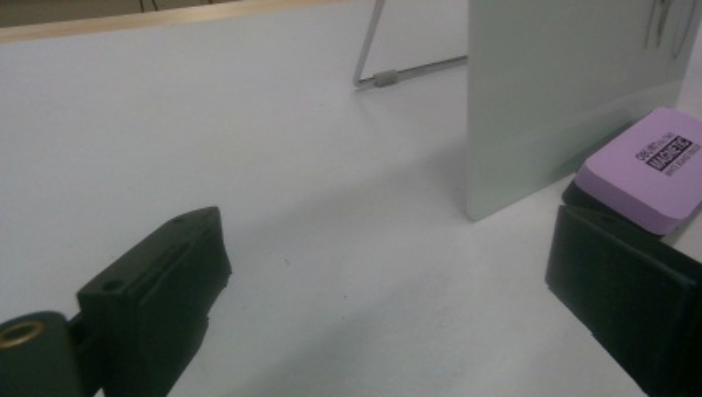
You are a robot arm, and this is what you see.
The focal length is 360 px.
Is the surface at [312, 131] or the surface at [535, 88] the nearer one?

The surface at [535, 88]

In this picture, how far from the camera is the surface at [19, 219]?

180 mm

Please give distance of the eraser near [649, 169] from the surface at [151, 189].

271 mm

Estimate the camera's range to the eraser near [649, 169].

190 mm

